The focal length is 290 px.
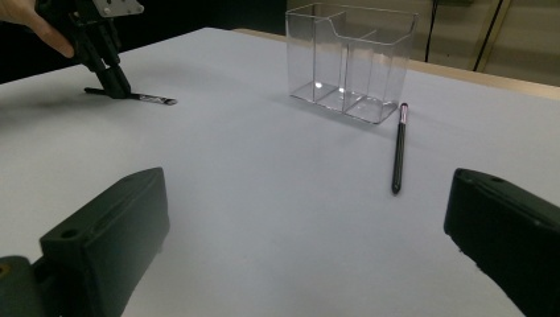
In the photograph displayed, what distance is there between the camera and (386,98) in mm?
293

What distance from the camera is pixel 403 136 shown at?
280 millimetres

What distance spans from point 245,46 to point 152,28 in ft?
1.700

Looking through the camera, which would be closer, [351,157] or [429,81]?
[351,157]

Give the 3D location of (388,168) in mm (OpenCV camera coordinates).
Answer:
(98, 9, 254)

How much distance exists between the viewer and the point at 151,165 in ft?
0.907

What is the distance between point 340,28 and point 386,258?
0.255 metres

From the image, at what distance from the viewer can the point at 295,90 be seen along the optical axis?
0.362 meters

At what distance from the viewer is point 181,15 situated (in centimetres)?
95.8

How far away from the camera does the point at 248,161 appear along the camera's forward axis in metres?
0.272

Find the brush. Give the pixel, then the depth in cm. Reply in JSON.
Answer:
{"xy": [156, 99], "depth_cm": 38.7}

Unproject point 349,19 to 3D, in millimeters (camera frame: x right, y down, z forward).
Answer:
(80, -159, 324)

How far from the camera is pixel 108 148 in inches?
11.94

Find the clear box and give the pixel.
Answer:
(350, 60)

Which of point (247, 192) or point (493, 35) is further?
point (493, 35)

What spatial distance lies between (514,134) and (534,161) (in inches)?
1.77

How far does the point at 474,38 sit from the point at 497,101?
116.3 cm

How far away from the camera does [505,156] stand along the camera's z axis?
0.258 m

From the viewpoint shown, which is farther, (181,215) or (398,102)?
(398,102)
